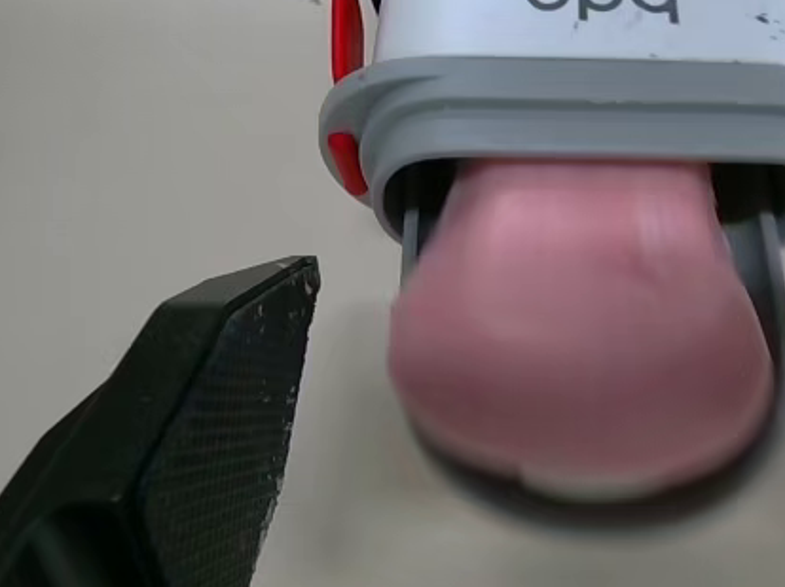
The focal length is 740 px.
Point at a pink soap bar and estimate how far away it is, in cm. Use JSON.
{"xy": [583, 341], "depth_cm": 8.1}
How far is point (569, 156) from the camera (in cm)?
9.3
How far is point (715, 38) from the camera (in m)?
0.092
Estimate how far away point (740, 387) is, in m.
0.082
